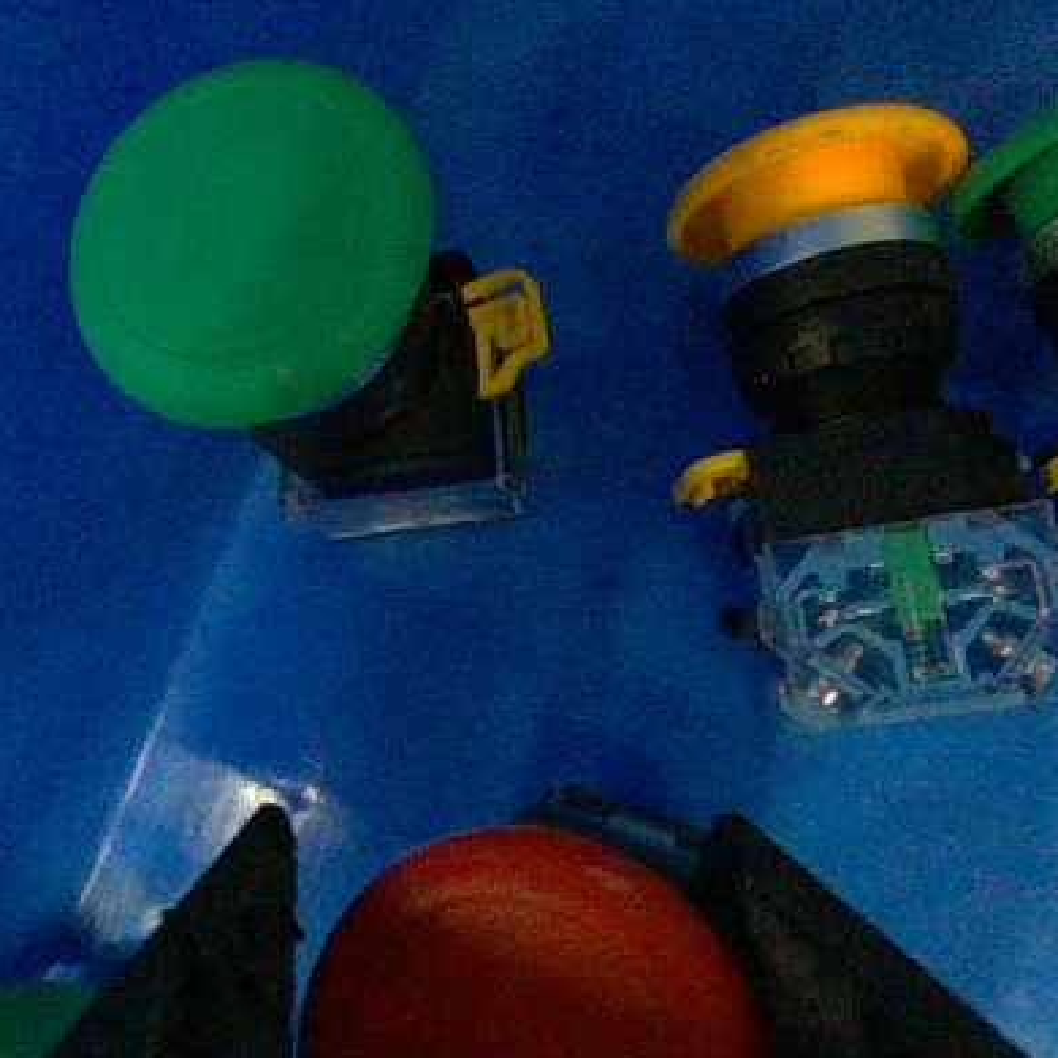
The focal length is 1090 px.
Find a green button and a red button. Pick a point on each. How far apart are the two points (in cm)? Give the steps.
Green button: at (253, 240), depth ≈ 10.3 cm
Red button: at (535, 1048), depth ≈ 8.0 cm
Offset in the image plane ≈ 7.1 cm
Depth offset = 10.3 - 8.0 = 2.3 cm
Straight-line distance = sqrt(offset in the image plane^2 + depth offset^2) = sqrt(7.1^2 + 2.3^2) = 7.5 cm
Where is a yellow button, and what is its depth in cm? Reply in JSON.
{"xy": [820, 193], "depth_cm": 13.6}
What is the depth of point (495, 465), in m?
0.145
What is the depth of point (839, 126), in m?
0.133
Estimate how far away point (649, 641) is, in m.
0.169
